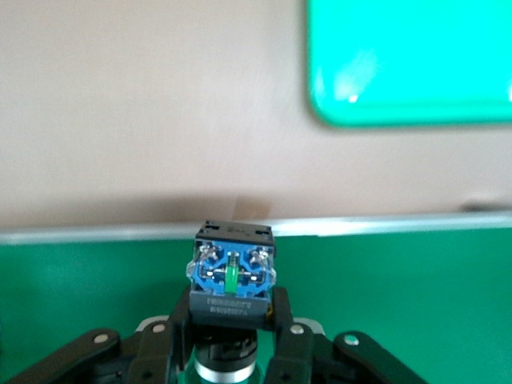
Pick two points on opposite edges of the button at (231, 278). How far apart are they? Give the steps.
True size ≈ 1.2 cm
Opposite edges: (231, 265), (231, 293)
Size in pixels = 293 − 265 = 28 px
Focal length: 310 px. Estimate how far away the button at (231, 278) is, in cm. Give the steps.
Depth = focal length × true size / size in pixels = 310 × 1.2 / 28 = 13.3 cm
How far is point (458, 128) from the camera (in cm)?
26.7
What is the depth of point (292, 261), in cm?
19.9
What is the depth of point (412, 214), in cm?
27.4
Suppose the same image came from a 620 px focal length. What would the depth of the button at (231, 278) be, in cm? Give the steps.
Depth = focal length × true size / size in pixels = 620 × 1.2 / 28 = 26.6 cm
